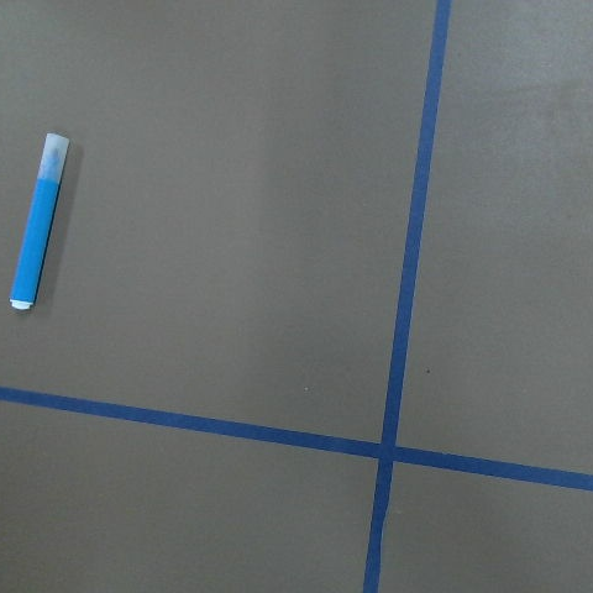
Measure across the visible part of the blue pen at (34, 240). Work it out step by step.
Actual size ~ 13.3 cm
Opposite edges: (20, 309), (57, 135)
Size in the image = sqrt((57 - 20)**2 + (309 - 135)**2) = 178 px
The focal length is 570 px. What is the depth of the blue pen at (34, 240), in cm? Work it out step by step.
Distance = focal length * actual size / size in the image = 570 * 13.3 / 178 = 42.6 cm
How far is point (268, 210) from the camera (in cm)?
41.0
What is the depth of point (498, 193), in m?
0.387
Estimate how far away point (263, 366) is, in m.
0.400
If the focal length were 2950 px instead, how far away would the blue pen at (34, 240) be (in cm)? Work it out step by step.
Distance = focal length * actual size / size in the image = 2950 * 13.3 / 178 = 220.4 cm
